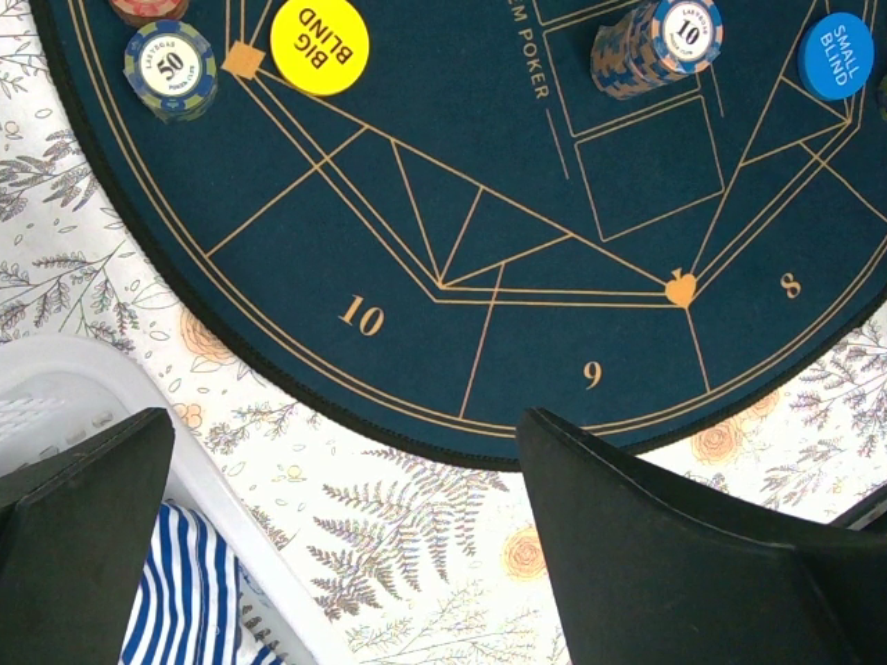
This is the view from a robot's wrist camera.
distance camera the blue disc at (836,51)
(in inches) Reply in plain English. The depth is 14.2 inches.
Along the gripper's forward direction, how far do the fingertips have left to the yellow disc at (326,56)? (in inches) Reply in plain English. 8.8 inches more.
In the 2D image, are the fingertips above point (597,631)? Yes.
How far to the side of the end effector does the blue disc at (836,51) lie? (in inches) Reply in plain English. That's 11.6 inches right.
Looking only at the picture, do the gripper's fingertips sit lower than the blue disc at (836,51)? Yes.
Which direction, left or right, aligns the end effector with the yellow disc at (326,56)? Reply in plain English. The answer is left.
